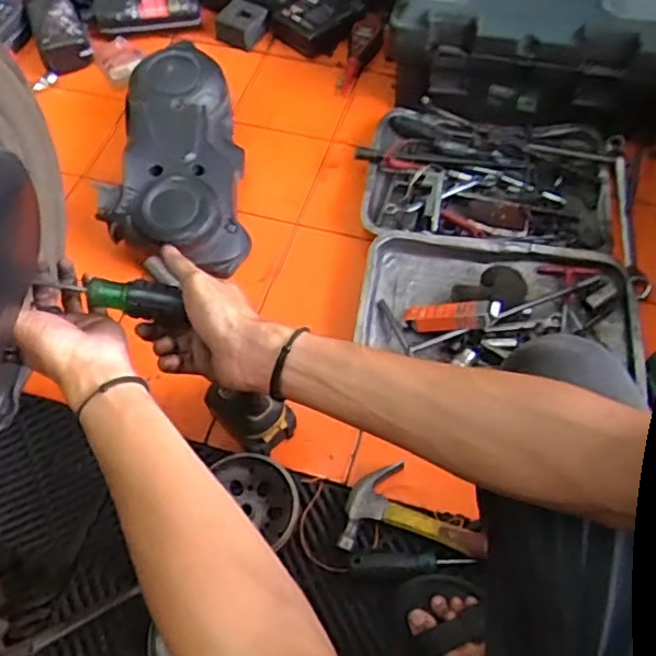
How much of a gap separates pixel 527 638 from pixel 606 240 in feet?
2.159

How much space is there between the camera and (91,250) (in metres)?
1.071

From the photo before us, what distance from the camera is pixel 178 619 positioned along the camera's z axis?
33.4cm

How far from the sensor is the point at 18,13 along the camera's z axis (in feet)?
4.176

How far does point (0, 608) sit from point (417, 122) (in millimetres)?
922

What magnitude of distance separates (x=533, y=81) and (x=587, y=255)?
0.283 m

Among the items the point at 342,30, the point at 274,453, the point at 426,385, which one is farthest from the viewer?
the point at 342,30

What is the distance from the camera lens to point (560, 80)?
100.8 centimetres

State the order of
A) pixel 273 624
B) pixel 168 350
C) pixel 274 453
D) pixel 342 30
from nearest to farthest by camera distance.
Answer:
pixel 273 624 < pixel 168 350 < pixel 274 453 < pixel 342 30

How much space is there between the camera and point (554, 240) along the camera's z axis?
994 millimetres

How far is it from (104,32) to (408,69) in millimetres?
606

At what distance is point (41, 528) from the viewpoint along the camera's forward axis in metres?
0.834

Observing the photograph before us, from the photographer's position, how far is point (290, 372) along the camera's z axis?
1.519 feet

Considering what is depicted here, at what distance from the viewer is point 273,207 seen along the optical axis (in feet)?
3.575

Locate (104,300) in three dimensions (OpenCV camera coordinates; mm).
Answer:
(-187, -23, 551)

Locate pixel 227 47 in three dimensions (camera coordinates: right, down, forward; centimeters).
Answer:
(-19.2, -53.6, 125.9)

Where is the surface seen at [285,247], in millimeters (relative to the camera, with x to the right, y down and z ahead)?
(-66, -125, 1022)

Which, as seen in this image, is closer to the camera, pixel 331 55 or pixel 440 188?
pixel 440 188

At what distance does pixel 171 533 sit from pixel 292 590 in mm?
76

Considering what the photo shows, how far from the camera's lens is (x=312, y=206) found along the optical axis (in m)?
1.101

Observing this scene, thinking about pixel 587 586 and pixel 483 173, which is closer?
pixel 587 586

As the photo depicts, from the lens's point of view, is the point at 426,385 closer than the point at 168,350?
Yes

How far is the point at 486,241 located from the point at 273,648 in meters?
0.759
